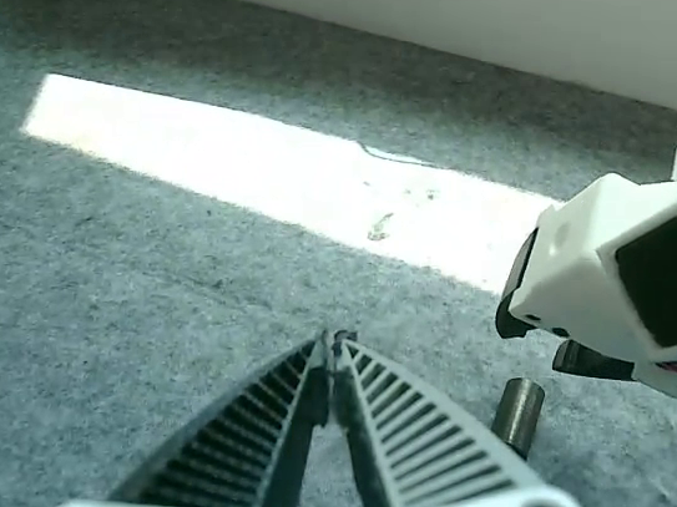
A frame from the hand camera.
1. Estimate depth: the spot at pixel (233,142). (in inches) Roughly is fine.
about 15 in
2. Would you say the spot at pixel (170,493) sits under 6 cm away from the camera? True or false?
false
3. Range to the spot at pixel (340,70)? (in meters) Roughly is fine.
about 0.44 m
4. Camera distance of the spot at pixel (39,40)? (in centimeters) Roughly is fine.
about 44 cm
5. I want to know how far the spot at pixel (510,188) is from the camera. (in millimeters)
about 362 mm
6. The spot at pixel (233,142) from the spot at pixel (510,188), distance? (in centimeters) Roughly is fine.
about 18 cm
